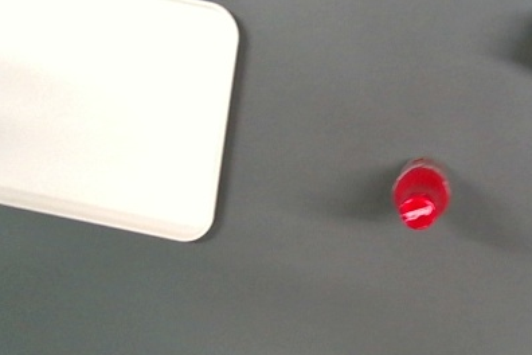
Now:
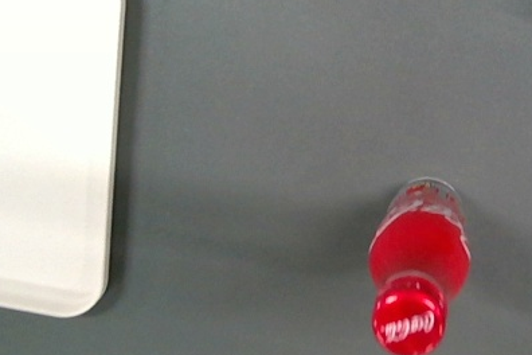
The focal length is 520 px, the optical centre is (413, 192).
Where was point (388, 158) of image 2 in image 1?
[401, 142]
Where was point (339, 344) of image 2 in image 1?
[364, 264]
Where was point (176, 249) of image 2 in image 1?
[260, 199]
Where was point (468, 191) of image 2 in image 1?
[450, 165]
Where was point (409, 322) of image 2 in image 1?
[418, 210]
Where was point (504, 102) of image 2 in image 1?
[474, 109]
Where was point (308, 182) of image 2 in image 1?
[348, 156]
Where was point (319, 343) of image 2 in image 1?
[351, 263]
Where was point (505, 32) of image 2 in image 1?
[475, 66]
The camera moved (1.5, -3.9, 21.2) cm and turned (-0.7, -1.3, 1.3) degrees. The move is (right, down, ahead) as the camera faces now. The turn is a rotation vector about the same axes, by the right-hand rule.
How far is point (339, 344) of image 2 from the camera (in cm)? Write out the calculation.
Same point in image 1: (364, 264)
Lens distortion: small
Without the rotation = (364, 264) rotated by (0.7, 1.3, -1.3) degrees = (378, 258)
Parallax in y = 258 - 344 = -86 px
Pixels from centre = 258 - 192 = 66 px
Depth = (focal length * move down - pixels from centre * move ahead) / parallax = (520 * (-3.9) - 66 * 21.2) / (-86) = (-2028 - 1399.2) / (-86) = -3427.2 / (-86) = 39.9 cm
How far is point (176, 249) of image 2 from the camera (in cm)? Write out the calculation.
Same point in image 1: (260, 199)
Lens distortion: small
Without the rotation = (260, 199) rotated by (0.7, 1.3, -1.3) degrees = (273, 196)
Parallax in x = 273 - 176 = 97 px
Pixels from centre = 273 - 413 = -140 px
Depth = (focal length * move right - pixels from centre * move ahead) / parallax = (520 * 1.5 - (-140) * 21.2) / 97 = (780 - (-2968)) / 97 = 3748 / 97 = 38.6 cm
